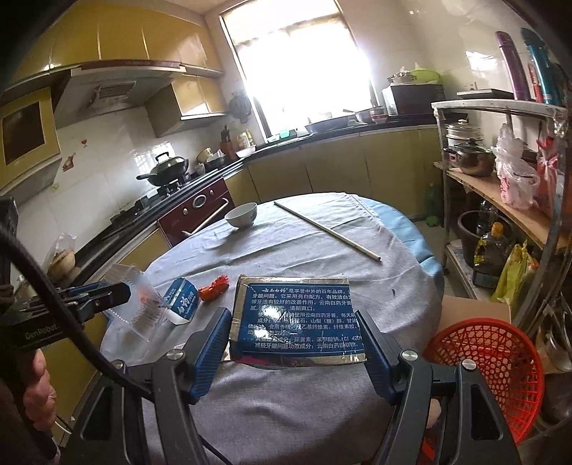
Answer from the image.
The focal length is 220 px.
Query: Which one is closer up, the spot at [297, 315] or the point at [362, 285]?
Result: In this photo, of the spot at [297, 315] and the point at [362, 285], the one closer to the camera is the spot at [297, 315].
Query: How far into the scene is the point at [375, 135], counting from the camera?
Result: The range from the camera to the point at [375, 135] is 1232 mm.
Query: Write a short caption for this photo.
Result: Gripper over a cloth-covered kitchen table
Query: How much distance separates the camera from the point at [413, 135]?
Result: The range from the camera to the point at [413, 135] is 1145 mm.
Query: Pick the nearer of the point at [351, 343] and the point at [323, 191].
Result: Checking the point at [351, 343] against the point at [323, 191], the one with less depth is the point at [351, 343].
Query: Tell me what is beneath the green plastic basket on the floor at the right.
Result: The plastic basket at the right is red, not green, and it appears to be sitting on the floor.
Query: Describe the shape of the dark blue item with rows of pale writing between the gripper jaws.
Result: It looks like a flat, roughly rectangular panel.
